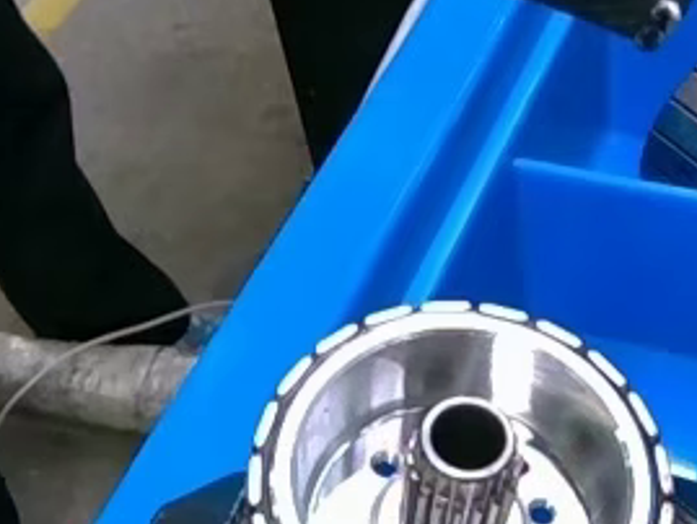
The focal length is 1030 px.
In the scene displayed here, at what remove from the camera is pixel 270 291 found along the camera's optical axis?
0.441ft

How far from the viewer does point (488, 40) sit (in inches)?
6.36

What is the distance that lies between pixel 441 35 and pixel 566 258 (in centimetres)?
4.0

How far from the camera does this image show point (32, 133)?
847 millimetres

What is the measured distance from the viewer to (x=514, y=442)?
81mm

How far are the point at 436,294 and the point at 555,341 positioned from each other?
53 mm

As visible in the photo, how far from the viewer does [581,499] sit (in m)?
0.090

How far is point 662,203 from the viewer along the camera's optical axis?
0.153 meters

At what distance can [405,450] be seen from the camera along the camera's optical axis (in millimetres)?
86

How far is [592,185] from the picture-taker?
15.5 cm

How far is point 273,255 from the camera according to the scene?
5.46 inches

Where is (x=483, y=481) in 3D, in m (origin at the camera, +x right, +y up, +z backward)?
(0.011, -0.018, -0.080)

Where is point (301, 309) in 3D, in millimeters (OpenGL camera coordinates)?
(-6, -6, -132)

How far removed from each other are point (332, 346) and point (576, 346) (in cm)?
2.2

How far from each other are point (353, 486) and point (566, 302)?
0.088 meters

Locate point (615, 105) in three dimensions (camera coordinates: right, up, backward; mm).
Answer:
(51, 30, -201)

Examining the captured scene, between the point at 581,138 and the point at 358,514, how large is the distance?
11.8 cm

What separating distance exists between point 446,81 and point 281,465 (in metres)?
0.086
